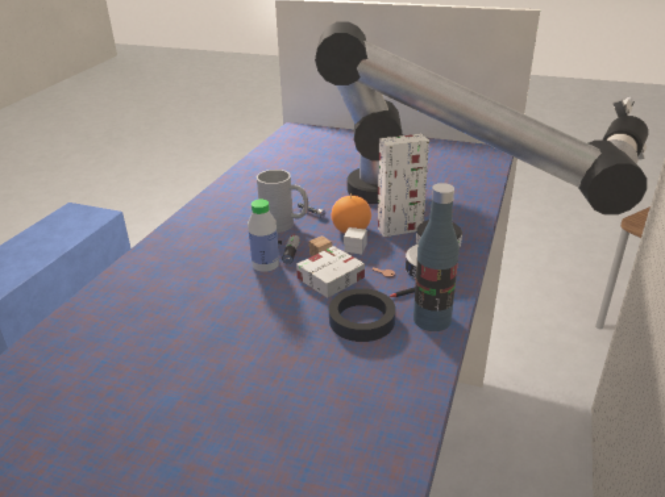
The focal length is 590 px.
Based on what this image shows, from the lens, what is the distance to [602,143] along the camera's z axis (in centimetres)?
106.0

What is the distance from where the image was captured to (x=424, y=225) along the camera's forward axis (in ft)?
3.65

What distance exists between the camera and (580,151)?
1032 mm

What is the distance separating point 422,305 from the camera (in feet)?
2.92

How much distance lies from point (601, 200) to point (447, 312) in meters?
0.37

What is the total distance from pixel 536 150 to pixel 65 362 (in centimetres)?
85.2

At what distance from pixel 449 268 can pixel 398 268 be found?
213 mm

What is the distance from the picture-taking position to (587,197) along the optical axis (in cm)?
102.1

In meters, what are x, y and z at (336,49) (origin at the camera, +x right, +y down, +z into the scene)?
(0.008, -0.377, 1.106)

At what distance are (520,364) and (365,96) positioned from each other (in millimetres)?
1288

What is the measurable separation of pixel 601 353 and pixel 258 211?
161.2 cm

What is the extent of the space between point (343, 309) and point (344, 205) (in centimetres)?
24.8

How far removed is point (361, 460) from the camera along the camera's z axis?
2.318 feet

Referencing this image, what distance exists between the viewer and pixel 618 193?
3.328 feet

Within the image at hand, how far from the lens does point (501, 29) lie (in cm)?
139.0

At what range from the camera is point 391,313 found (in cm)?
90.6

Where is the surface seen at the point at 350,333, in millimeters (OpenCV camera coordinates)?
(28, 127, 884)

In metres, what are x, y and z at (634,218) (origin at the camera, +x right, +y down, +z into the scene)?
(1.035, -0.102, 1.997)
